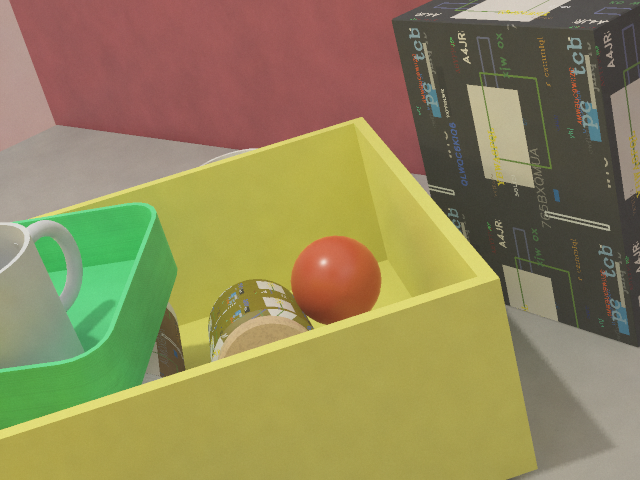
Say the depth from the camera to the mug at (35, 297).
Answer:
The distance from the camera to the mug at (35, 297) is 59.0 centimetres.
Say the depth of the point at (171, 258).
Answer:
The distance from the camera to the point at (171, 258) is 69.9 centimetres.
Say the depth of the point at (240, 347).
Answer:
The distance from the camera to the point at (240, 347) is 58.9 centimetres.
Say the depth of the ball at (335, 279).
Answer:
The distance from the camera to the ball at (335, 279) is 63.3 centimetres.
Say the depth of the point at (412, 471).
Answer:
The distance from the camera to the point at (412, 471) is 55.8 centimetres.
